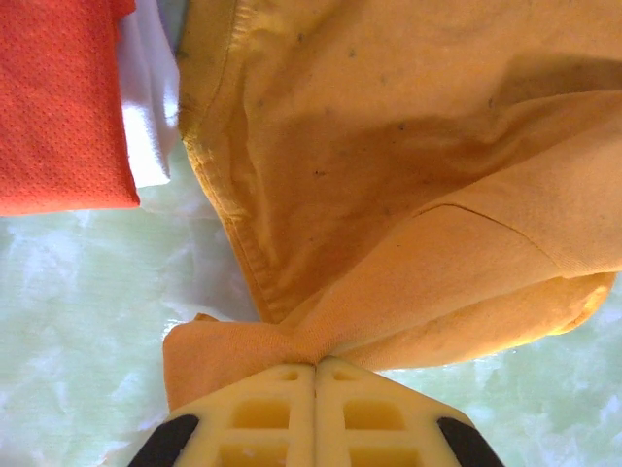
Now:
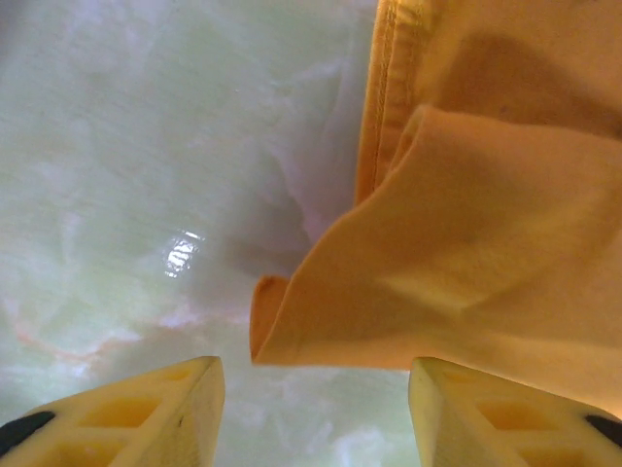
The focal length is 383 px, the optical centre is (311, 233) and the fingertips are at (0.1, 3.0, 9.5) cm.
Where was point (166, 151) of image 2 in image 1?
[105, 326]
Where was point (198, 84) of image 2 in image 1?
[111, 284]
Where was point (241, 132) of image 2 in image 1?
[145, 301]
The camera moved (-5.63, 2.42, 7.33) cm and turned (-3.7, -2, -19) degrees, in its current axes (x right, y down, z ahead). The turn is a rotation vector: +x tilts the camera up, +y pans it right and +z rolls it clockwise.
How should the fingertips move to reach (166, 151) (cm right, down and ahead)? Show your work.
Same point in image 1: (105, 326)
Lens distortion: small
Corrected for the turn = (105, 326) rotated by (3.7, 2, 19) degrees = (109, 231)
Parallax in y = 231 - 151 = 80 px
Pixels from centre = 231 - 233 = -2 px
Depth = (focal length · move down - pixels from centre · move ahead) / parallax = (383 · 2.42 - (-2) · 7.33) / 80 = (926.86 - (-14.66)) / 80 = 941.52 / 80 = 11.8 cm
Right of the camera = (x - centre x) · depth / focal length = (166 - 311) · 11.8 / 383 = -4.5 cm
Down from the camera = (y - centre y) · depth / focal length = (151 - 233) · 11.8 / 383 = -2.5 cm
Offset = (right, down, depth) - fingertips = (-4.5, -2.5, 11.8) - (0.1, 3.0, 9.5) = (-4.6, -5.5, 2.3) cm
Is that point where the fingertips would close? no
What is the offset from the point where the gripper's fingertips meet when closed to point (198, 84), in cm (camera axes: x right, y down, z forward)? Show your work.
Same point in image 1: (111, 284)
Lens distortion: small
Corrected for the turn = (111, 284) rotated by (3.7, 2, 19) degrees = (126, 195)
Parallax in y = 195 - 84 = 111 px
Pixels from centre = 195 - 233 = -38 px
Depth = (focal length · move down - pixels from centre · move ahead) / parallax = (383 · 2.42 - (-38) · 7.33) / 111 = (926.86 - (-278.54)) / 111 = 1205.4 / 111 = 10.9 cm
Right of the camera = (x - centre x) · depth / focal length = (198 - 311) · 10.9 / 383 = -3.2 cm
Down from the camera = (y - centre y) · depth / focal length = (84 - 233) · 10.9 / 383 = -4.2 cm
Offset = (right, down, depth) - fingertips = (-3.2, -4.2, 10.9) - (0.1, 3.0, 9.5) = (-3.3, -7.2, 1.4) cm
Is that point where the fingertips would close? no
